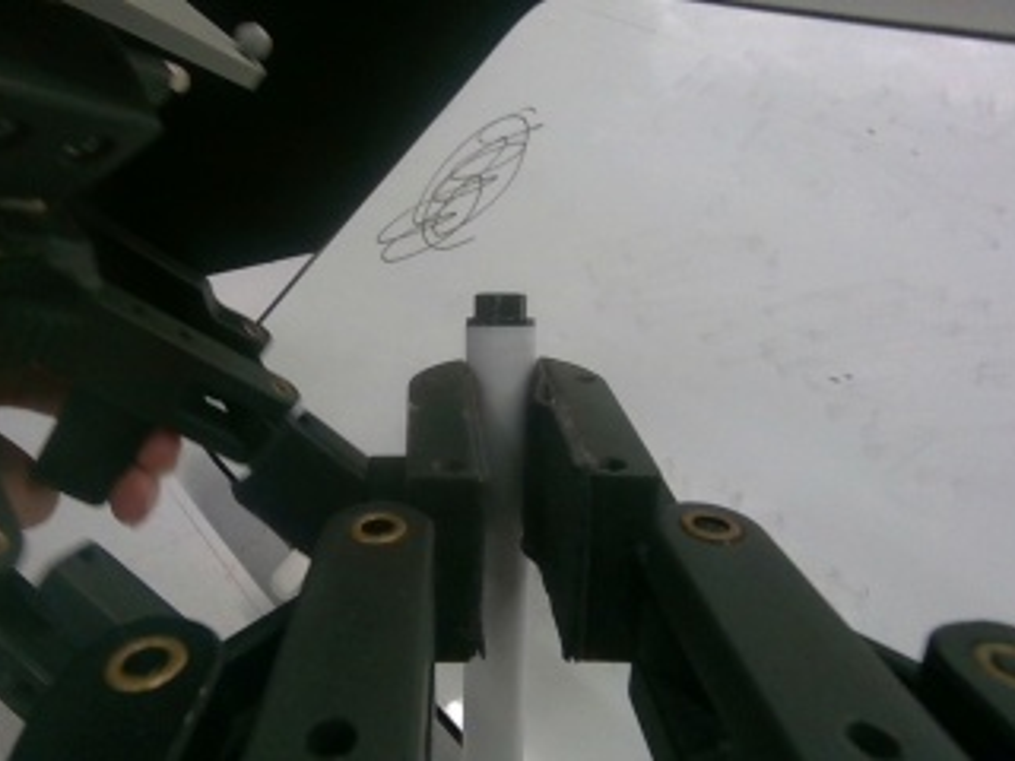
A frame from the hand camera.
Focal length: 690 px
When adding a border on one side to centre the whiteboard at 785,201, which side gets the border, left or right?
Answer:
Right
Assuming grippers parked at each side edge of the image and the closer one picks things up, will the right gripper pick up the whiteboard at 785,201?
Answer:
Yes
